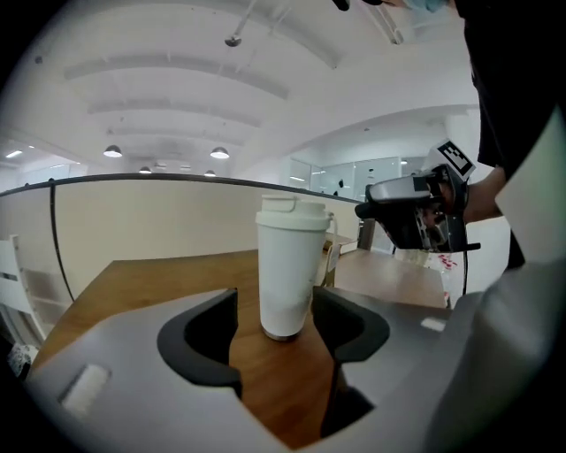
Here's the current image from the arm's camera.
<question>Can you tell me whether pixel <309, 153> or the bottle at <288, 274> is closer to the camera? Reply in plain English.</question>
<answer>In the comparison between pixel <309, 153> and the bottle at <288, 274>, the closer to the camera is the bottle at <288, 274>.</answer>
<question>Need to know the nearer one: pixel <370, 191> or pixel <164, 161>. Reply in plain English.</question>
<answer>Of pixel <164, 161> and pixel <370, 191>, the one nearer the lens is pixel <370, 191>.</answer>
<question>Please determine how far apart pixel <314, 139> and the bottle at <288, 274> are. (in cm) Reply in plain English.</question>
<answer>From pixel <314, 139> to the bottle at <288, 274> it is 284cm.</answer>
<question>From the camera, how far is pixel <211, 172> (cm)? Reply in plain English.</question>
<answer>Pixel <211, 172> appears at a camera distance of 520cm.</answer>
